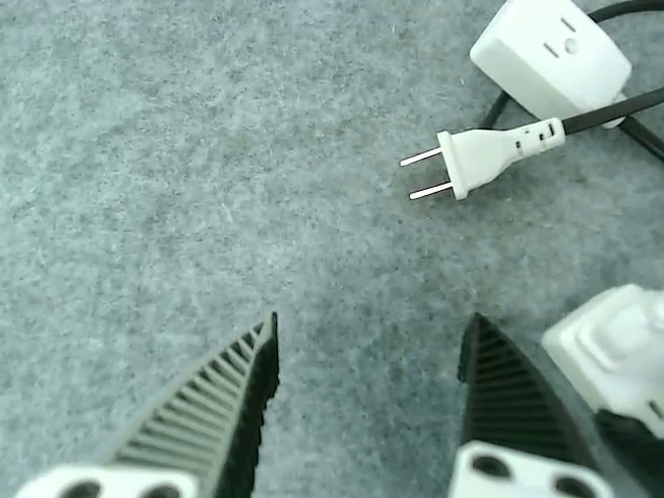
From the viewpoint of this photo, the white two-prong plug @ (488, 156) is 156 mm away.
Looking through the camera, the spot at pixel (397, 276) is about 164 mm away.
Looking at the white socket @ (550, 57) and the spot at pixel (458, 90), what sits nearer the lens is the white socket @ (550, 57).
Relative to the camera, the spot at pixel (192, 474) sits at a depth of 75 mm.
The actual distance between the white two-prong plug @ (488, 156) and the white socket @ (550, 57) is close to 38 mm.
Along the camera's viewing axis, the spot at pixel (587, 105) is 156 mm out.
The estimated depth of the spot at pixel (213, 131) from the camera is 187 mm.
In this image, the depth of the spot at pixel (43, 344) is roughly 168 mm.
